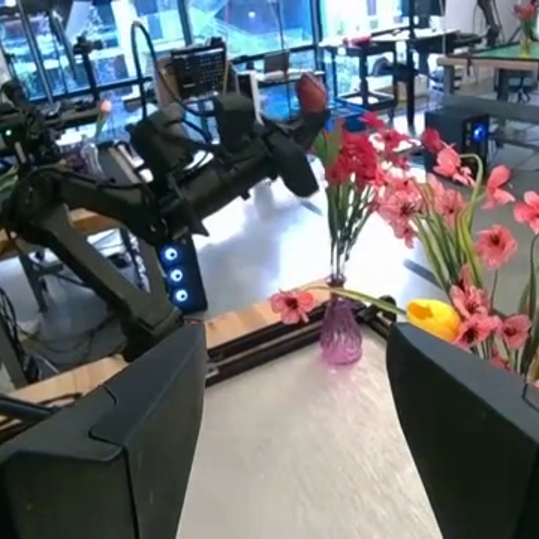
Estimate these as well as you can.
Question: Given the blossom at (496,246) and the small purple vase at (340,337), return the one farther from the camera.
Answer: I think the small purple vase.

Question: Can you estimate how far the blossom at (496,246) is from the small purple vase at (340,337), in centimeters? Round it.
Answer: My estimate is 44cm.

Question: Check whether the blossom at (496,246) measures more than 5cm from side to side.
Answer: no

